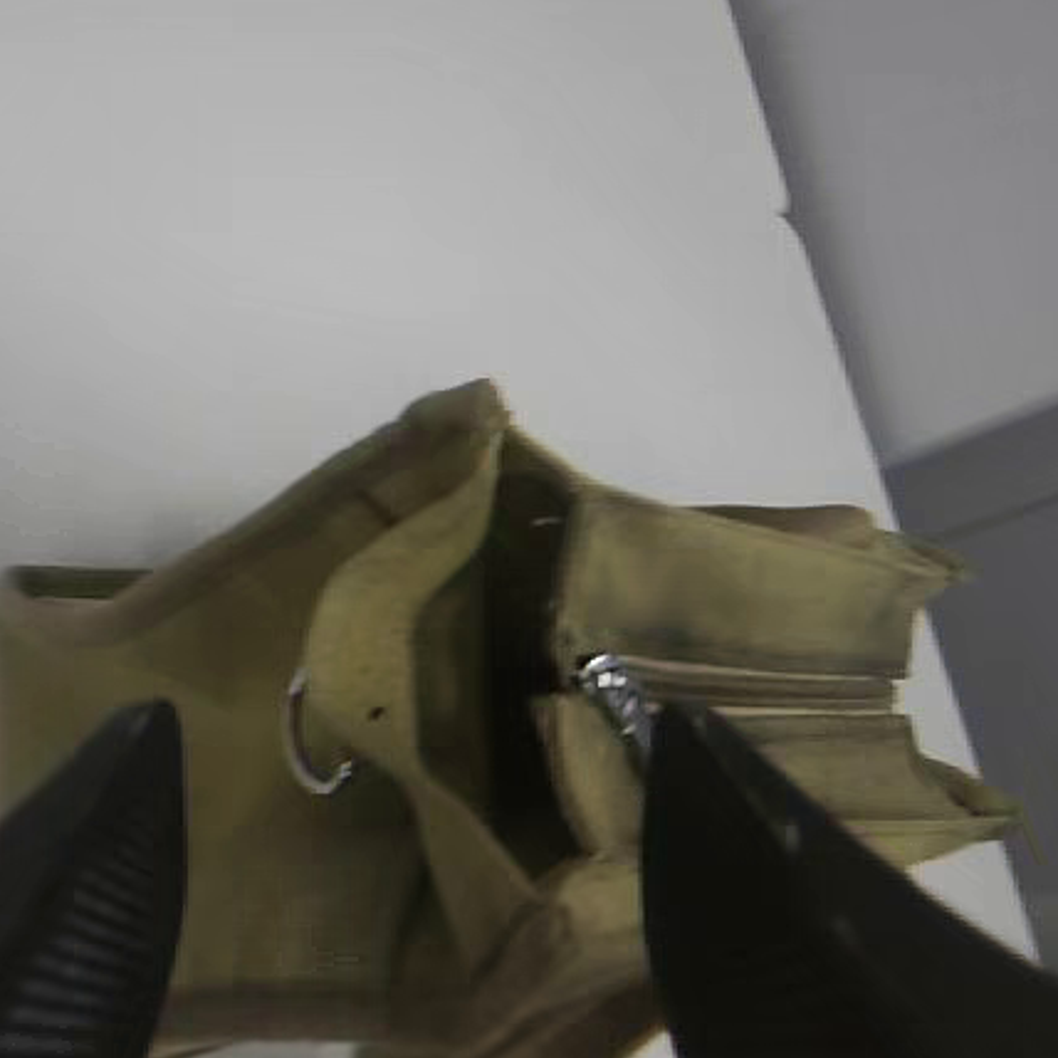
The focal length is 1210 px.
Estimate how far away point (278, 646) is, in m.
0.307
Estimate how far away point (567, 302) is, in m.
0.659
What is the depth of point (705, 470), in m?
0.693
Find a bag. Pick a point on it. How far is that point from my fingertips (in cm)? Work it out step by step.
Where the fingertips would meet: at (413, 789), depth ~ 12.0 cm
Bag: at (782, 609), depth ~ 33.0 cm
Ahead = object depth - fingertip depth = 33.0 - 12.0 = 21.0 cm
Right of the fingertips ~ 10.4 cm
Down from the fingertips ~ 0.6 cm
Distance = sqrt(ahead**2 + right**2 + down**2) = sqrt(21.0**2 + 10.4**2 + 0.6**2) = 23.4 cm
